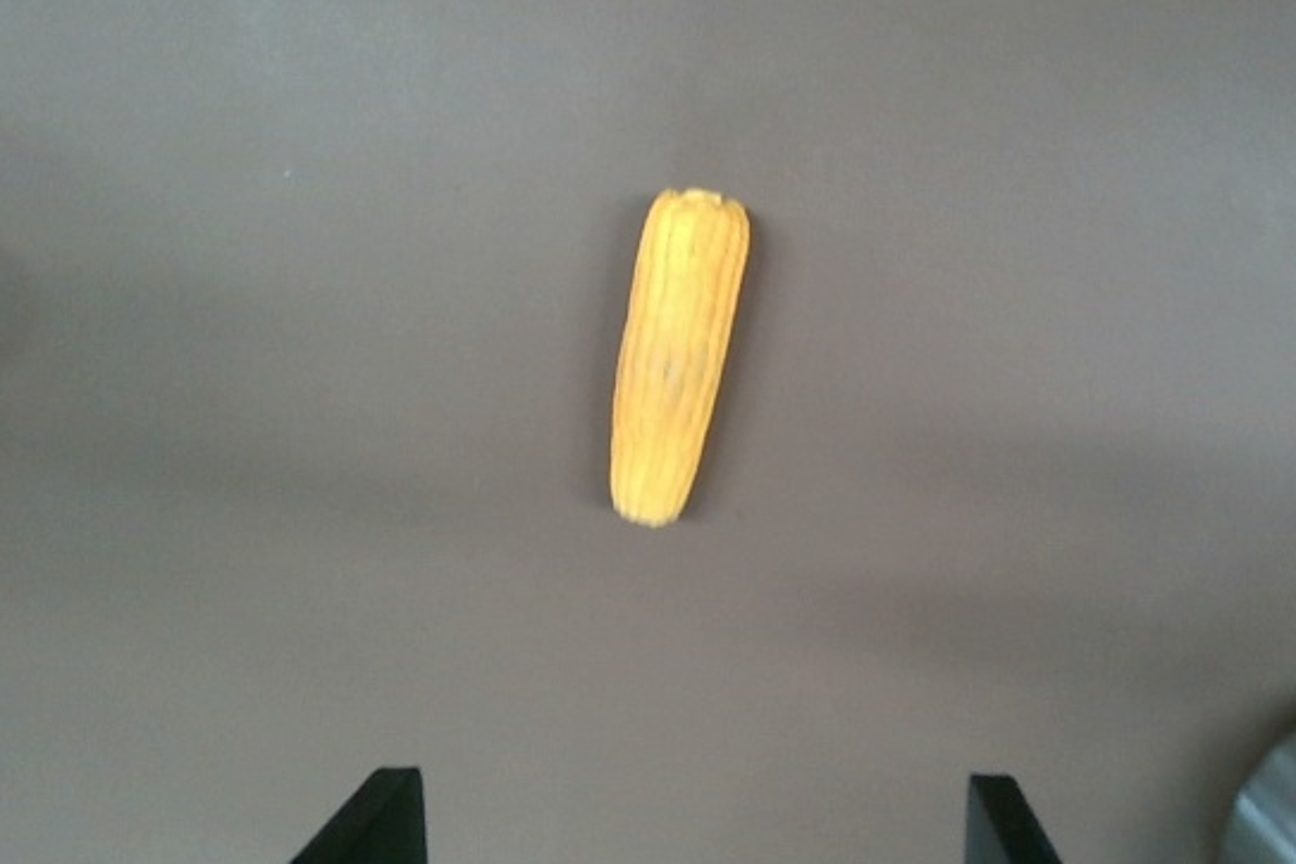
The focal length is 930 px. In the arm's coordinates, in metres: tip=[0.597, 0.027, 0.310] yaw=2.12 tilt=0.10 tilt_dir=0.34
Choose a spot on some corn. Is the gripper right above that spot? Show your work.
Corn: at (693, 254)
Where the gripper would land: (750, 444)
Error right in the picture ≈ -0.022 m
Error up in the picture ≈ 0.094 m
Picture right, in the arm's axes = (cos(yaw), sin(yaw)) = (cos(2.12), sin(2.12)) = (-0.522, 0.853)
Picture up, in the arm's axes = (-sin(yaw), cos(yaw)) = (-0.853, -0.522)
Move = error right × picture right + error up × picture up = -0.022 × (-0.522, 0.853) + 0.094 × (-0.853, -0.522) = (-0.069, -0.068) m
New position = tip + move = (0.597, 0.027) + (-0.069, -0.068) = (0.528, -0.041) m
Length of the move = √((-0.069)² + (-0.068)²) = 0.097 m
Lined up (within 0.02 m)? 0.097 ≥ 0.02, so no
